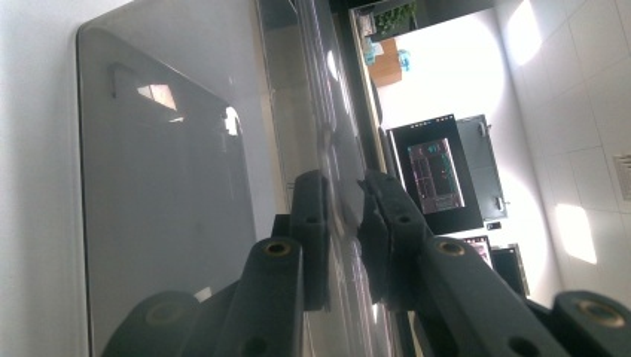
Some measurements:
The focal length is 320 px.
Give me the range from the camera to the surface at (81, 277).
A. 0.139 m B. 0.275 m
A.
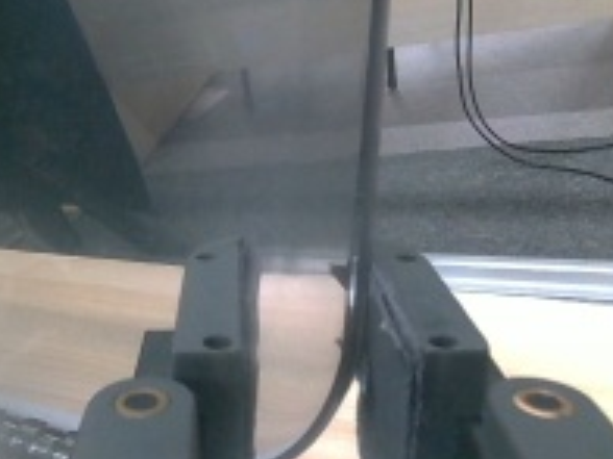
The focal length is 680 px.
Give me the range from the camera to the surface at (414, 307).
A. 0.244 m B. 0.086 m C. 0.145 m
B.
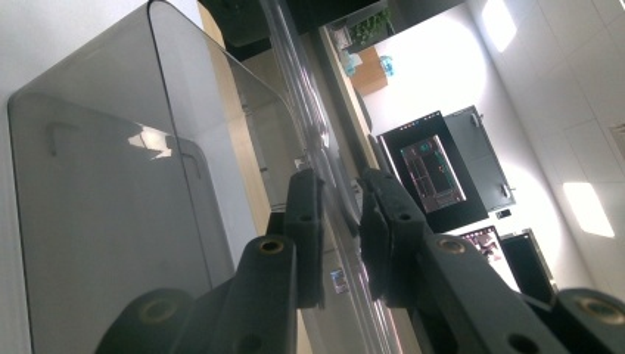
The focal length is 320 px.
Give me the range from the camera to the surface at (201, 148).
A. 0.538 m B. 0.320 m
B.
